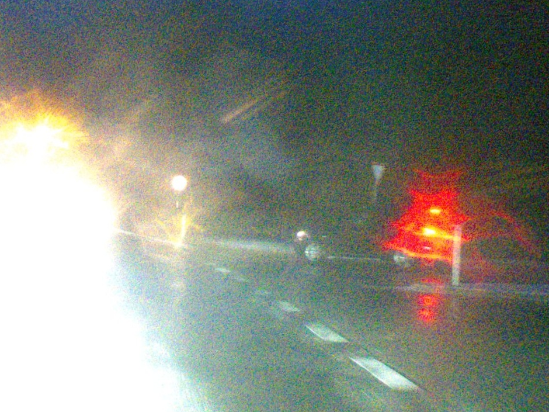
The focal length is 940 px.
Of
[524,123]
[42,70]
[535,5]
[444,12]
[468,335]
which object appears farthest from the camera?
[42,70]

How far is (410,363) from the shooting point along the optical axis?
9.68 m

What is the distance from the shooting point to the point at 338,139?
103 feet

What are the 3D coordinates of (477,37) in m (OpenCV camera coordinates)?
(8.59, -6.85, 41.02)

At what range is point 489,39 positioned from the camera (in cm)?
4098

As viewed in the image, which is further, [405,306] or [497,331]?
[405,306]

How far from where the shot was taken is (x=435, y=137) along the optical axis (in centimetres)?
3472

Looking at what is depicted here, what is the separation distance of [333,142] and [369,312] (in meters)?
17.6

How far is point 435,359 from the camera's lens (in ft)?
33.3

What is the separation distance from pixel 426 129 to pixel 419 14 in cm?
1003

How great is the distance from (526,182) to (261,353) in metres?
26.9

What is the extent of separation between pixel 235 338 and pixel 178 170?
3371cm

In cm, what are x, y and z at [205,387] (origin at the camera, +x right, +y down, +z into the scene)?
(-60, 151, 819)

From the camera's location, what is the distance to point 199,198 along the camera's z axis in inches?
1766

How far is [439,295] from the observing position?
1905 centimetres

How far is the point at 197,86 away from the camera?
146 ft

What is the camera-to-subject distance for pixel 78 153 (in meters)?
70.3

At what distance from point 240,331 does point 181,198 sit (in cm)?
3316

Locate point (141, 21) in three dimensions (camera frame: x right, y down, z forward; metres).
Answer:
(-7.54, -9.96, 52.89)

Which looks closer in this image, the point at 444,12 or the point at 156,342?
the point at 156,342

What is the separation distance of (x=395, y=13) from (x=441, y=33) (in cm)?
280

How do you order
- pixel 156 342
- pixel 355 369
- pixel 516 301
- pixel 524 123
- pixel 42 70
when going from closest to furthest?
pixel 355 369 → pixel 156 342 → pixel 516 301 → pixel 524 123 → pixel 42 70

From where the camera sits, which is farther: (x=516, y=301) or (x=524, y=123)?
(x=524, y=123)
